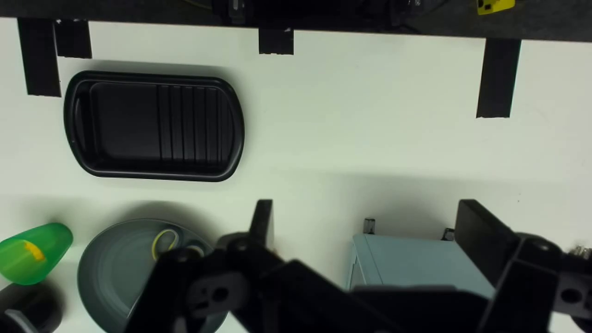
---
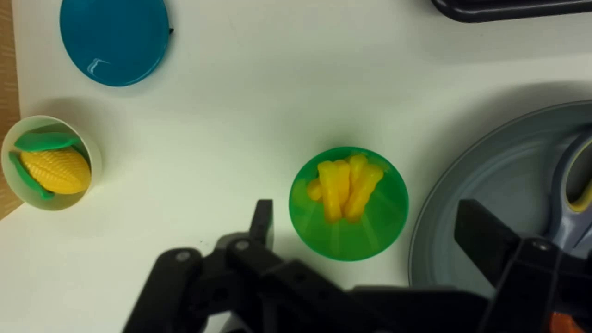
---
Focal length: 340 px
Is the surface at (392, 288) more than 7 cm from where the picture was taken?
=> Yes.
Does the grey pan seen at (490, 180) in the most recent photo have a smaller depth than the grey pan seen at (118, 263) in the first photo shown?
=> Yes.
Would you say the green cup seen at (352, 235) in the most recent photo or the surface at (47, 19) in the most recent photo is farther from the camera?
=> The surface at (47, 19) in the most recent photo.
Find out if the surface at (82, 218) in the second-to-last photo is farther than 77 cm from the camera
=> No.
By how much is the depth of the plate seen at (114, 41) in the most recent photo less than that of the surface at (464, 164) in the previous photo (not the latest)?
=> 23.7 cm.
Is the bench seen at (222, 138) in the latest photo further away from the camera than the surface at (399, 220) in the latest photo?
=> Yes.
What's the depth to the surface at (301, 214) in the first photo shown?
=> 55.2 cm.
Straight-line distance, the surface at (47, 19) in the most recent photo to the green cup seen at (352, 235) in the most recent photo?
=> 31.9 cm.
